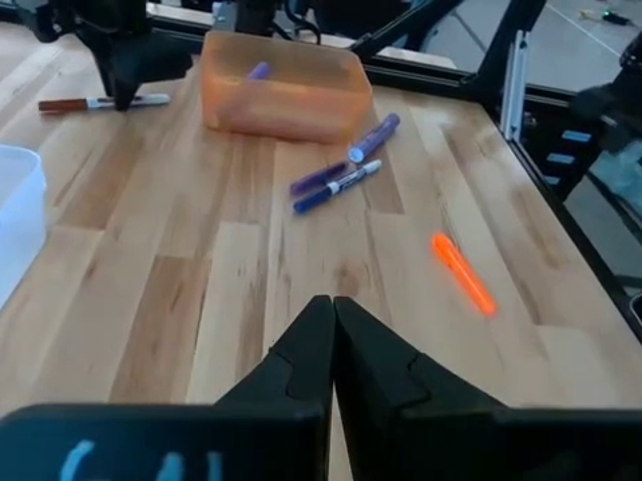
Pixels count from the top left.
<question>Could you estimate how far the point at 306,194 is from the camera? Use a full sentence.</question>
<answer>The estimated depth of the point at 306,194 from the camera is 42.9 centimeters.</answer>
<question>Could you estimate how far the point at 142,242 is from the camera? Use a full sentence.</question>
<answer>The estimated depth of the point at 142,242 from the camera is 33.7 centimeters.</answer>
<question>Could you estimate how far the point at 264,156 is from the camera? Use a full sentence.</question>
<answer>The estimated depth of the point at 264,156 from the camera is 46.0 centimeters.</answer>
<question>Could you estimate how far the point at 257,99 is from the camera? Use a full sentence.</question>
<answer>The estimated depth of the point at 257,99 from the camera is 45.7 centimeters.</answer>
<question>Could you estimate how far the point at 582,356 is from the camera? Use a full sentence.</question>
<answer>The estimated depth of the point at 582,356 from the camera is 34.9 centimeters.</answer>
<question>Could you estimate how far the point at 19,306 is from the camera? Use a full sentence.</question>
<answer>The estimated depth of the point at 19,306 from the camera is 27.3 centimeters.</answer>
